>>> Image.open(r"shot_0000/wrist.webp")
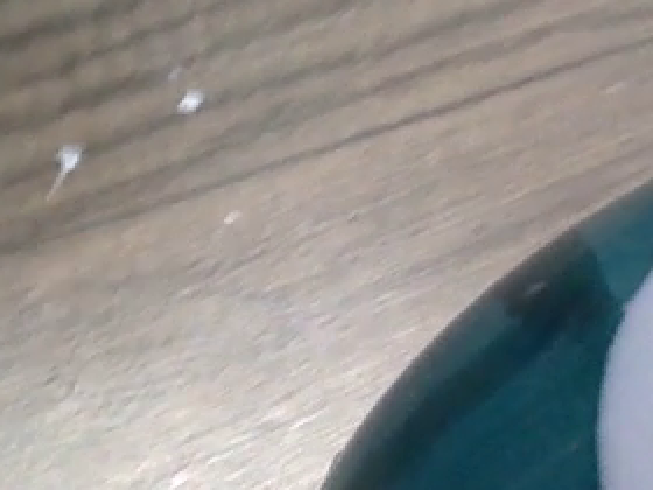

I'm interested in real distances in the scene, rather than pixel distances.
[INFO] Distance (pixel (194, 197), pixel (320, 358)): 0.06 metres.
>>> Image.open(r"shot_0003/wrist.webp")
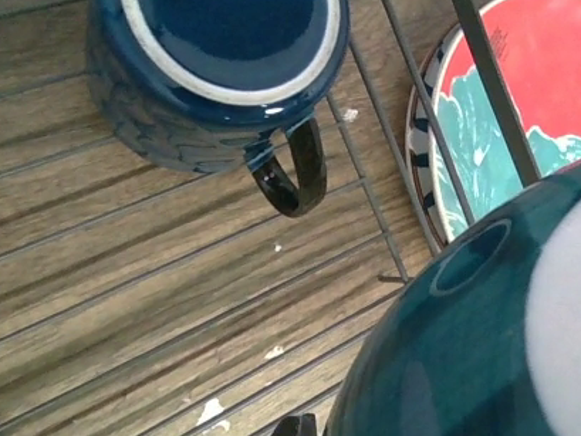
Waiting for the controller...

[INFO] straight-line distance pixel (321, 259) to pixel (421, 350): 0.23 metres.
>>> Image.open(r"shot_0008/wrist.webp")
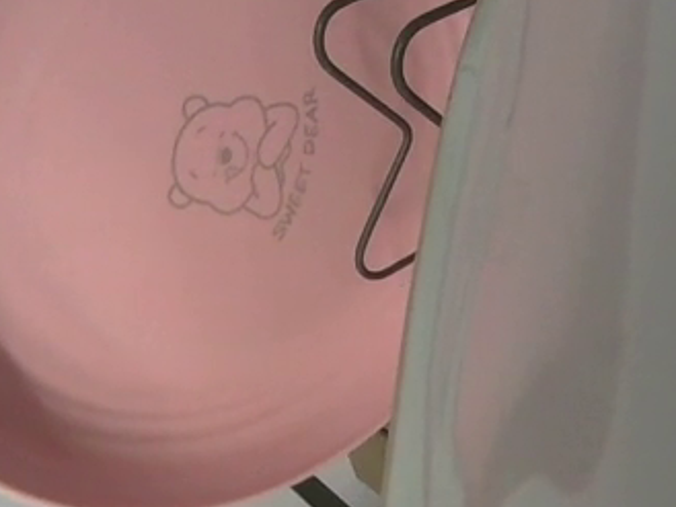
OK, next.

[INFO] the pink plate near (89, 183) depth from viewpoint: 0.21 metres.
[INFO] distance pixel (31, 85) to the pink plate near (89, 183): 0.03 metres.
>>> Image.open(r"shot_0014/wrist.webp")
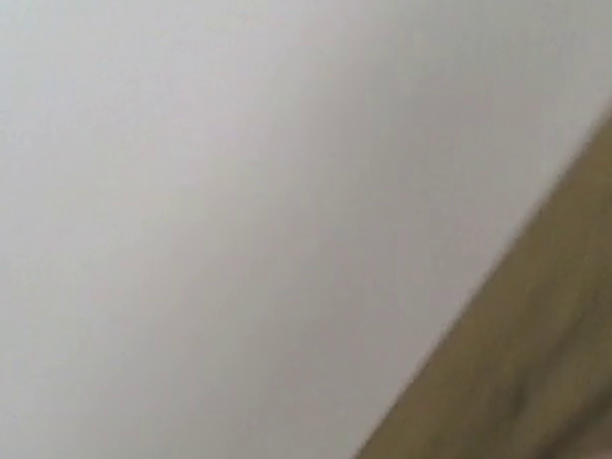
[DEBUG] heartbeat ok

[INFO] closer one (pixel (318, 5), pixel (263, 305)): Pixel (318, 5).
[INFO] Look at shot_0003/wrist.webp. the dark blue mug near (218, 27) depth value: 0.18 metres.
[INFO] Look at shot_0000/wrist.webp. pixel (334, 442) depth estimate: 0.25 metres.
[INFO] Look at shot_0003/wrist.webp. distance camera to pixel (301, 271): 0.29 metres.
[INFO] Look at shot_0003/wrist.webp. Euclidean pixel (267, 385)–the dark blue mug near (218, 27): 0.17 metres.
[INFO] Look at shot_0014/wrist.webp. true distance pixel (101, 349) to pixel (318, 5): 0.23 metres.
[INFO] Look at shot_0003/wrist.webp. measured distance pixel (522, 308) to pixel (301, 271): 0.23 metres.
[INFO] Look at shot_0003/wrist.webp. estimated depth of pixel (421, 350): 0.07 metres.
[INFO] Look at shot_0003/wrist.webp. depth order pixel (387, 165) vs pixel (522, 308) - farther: Pixel (387, 165).
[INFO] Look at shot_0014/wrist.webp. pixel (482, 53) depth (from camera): 0.48 metres.
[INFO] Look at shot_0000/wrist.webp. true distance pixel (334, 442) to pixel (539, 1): 0.14 metres.
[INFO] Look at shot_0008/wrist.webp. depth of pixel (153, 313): 0.23 metres.
